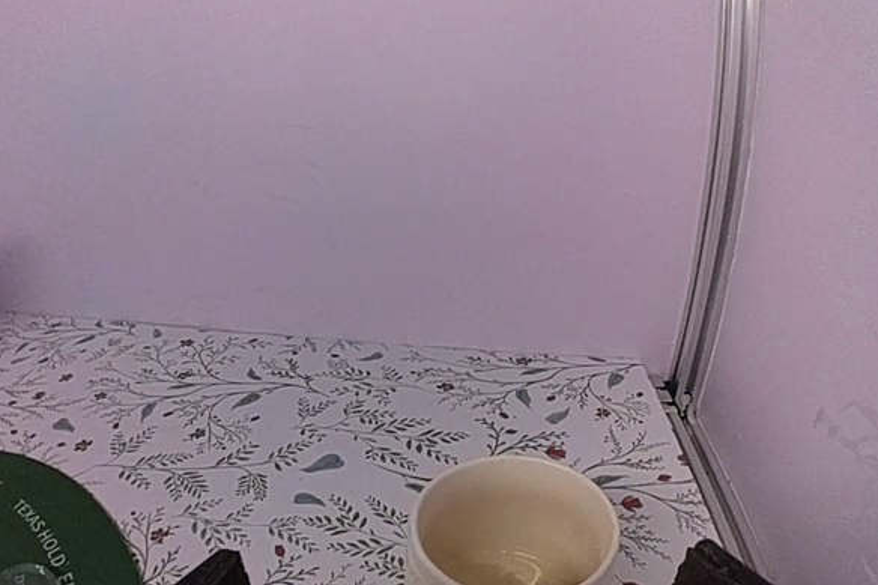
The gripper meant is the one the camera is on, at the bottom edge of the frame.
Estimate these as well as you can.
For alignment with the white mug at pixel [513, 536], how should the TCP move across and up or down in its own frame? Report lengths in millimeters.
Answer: 28 millimeters right, 124 millimeters down
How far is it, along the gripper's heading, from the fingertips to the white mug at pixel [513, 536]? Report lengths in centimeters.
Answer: 11.8 centimeters
